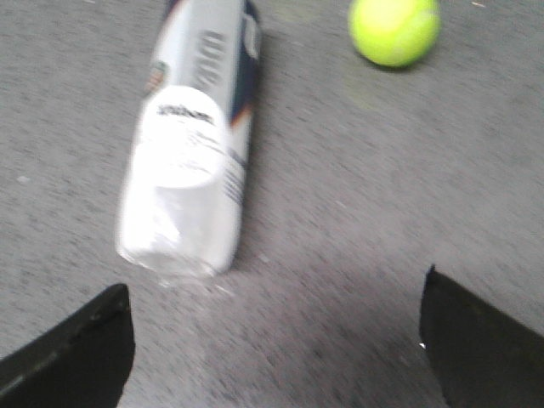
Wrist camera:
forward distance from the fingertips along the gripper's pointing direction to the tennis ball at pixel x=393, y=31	24.8 centimeters
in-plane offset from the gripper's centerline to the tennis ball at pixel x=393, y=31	Right by 9.0 centimeters and up by 7.4 centimeters
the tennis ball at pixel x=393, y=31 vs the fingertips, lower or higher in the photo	Higher
